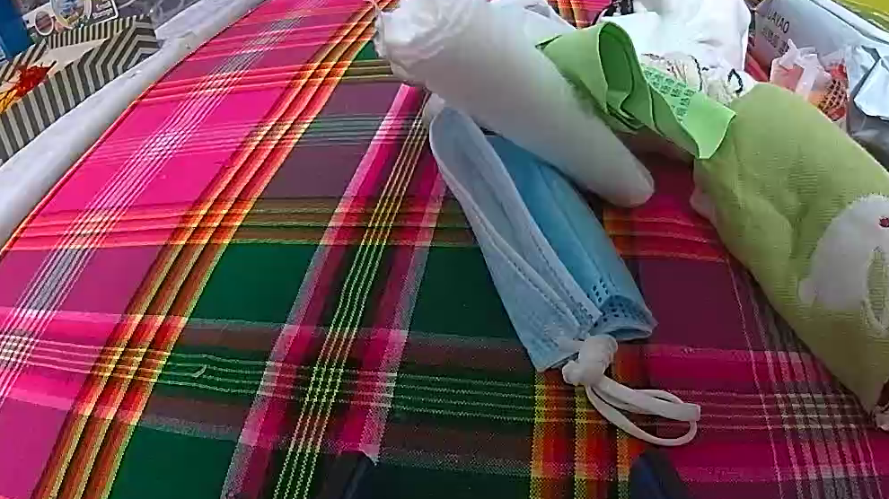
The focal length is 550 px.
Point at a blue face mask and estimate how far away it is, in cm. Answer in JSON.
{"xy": [563, 282], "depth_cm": 13.6}
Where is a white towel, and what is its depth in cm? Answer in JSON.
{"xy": [448, 42], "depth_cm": 11.8}
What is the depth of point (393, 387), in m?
0.145
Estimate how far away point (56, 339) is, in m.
0.155
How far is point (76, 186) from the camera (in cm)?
22.2
